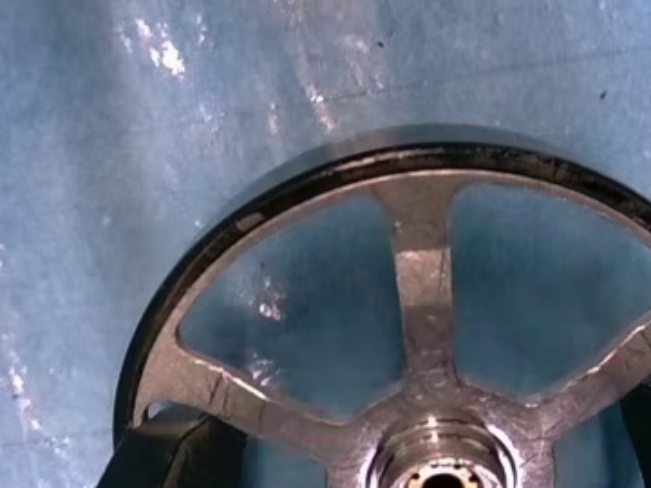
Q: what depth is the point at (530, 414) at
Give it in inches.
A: 3.6 in
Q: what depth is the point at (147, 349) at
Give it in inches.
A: 3.8 in
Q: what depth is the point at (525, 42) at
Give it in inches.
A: 4.4 in
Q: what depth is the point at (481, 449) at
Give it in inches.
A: 3.5 in
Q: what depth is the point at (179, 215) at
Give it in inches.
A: 4.6 in
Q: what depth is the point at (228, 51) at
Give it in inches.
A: 4.4 in
